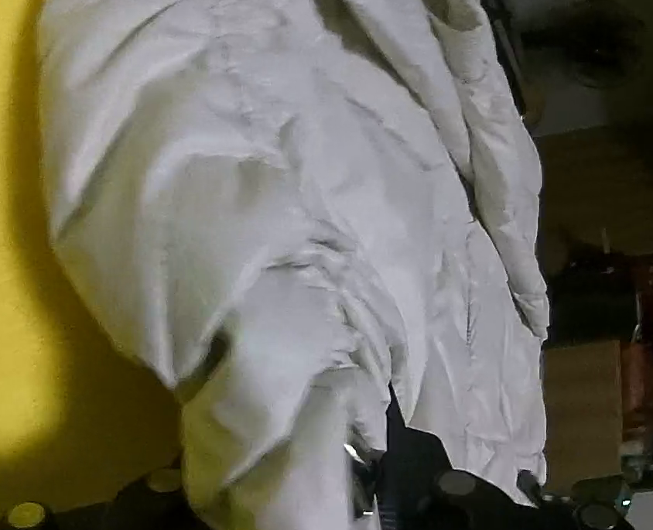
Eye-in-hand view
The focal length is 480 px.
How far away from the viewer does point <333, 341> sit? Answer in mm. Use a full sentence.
Relative to the camera, point <333, 341> sits at a depth of 93 millimetres.
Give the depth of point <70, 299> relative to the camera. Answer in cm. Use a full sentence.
From the viewpoint of this photo, point <70, 299> is 12.5 centimetres away.
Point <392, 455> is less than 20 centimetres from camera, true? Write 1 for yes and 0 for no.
1
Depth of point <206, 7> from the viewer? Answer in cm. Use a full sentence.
The estimated depth of point <206, 7> from the camera is 11.4 centimetres.
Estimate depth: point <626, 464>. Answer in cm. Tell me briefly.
Along the camera's viewing axis, point <626, 464> is 146.9 centimetres out.
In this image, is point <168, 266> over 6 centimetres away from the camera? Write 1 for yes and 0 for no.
1
